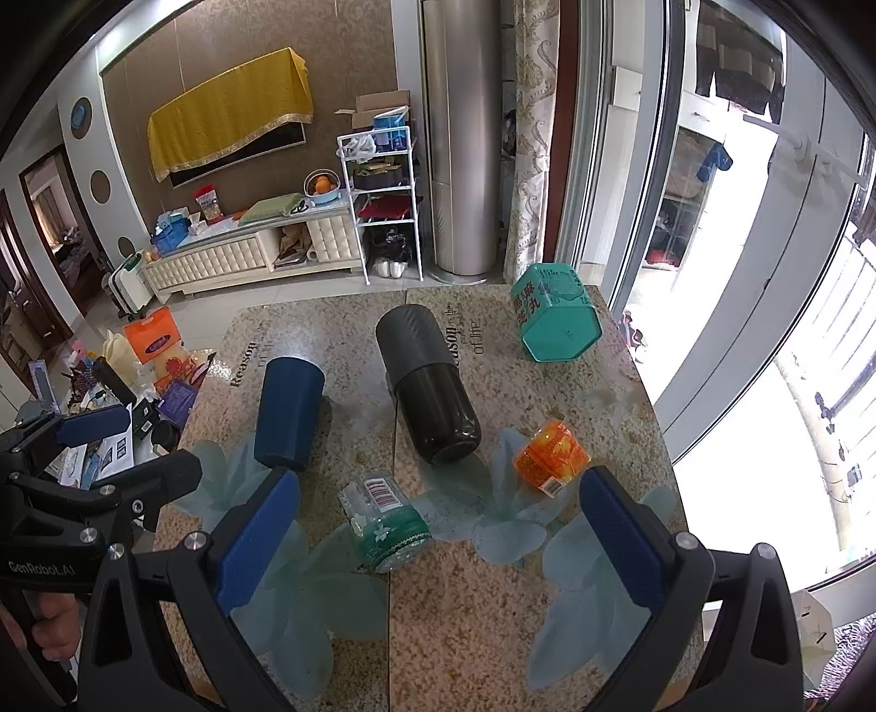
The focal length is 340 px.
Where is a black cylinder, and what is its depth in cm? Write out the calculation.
Position in the image: (427, 386)
Edge pixels: (396, 396), (458, 371)
Apparent size = √((458 − 396)² + (396 − 371)²) = 67 px
True size ≈ 6.9 cm
Distance = focal length × true size ÷ apparent size = 340 × 6.9 ÷ 67 = 35.0 cm
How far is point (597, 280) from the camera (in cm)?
162.1
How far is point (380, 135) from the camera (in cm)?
120.2
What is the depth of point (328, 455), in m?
0.361
